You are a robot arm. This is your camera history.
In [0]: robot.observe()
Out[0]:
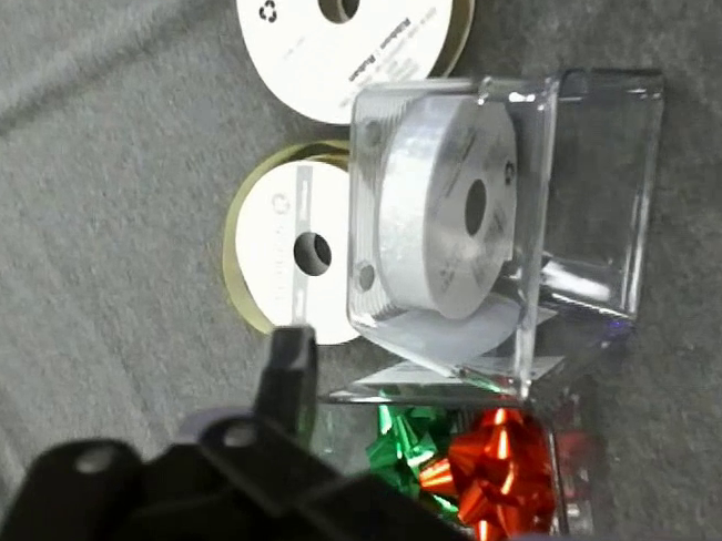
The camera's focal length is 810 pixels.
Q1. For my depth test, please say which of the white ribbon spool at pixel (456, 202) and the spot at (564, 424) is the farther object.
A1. the spot at (564, 424)

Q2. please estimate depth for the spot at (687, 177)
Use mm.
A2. 296 mm

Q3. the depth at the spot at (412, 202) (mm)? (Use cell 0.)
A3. 261 mm

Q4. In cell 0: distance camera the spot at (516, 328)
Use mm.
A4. 270 mm

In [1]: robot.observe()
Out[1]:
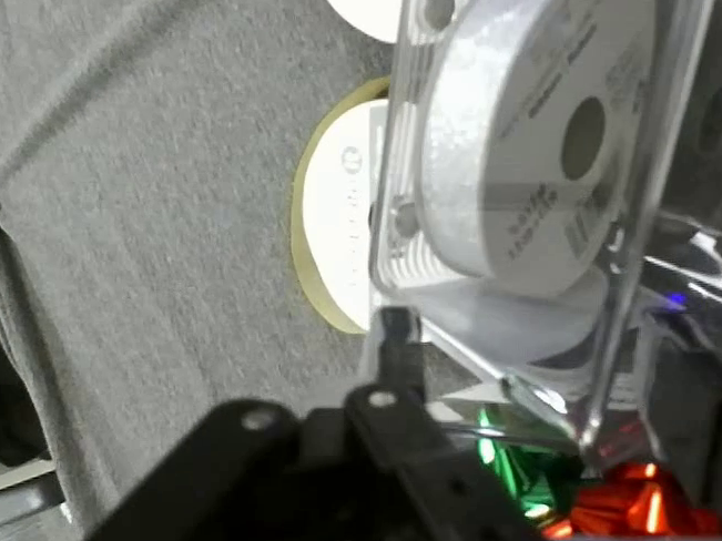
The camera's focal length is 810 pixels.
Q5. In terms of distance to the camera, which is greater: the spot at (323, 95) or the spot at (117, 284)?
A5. the spot at (117, 284)

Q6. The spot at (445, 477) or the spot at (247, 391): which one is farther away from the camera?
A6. the spot at (247, 391)

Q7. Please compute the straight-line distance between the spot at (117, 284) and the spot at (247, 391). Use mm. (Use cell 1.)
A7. 106 mm

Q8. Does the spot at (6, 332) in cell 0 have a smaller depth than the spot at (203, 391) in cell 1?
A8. no

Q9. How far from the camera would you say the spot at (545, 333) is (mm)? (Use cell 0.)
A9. 294 mm

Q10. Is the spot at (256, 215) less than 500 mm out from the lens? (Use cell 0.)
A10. yes

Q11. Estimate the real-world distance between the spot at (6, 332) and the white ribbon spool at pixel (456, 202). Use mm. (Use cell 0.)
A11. 365 mm

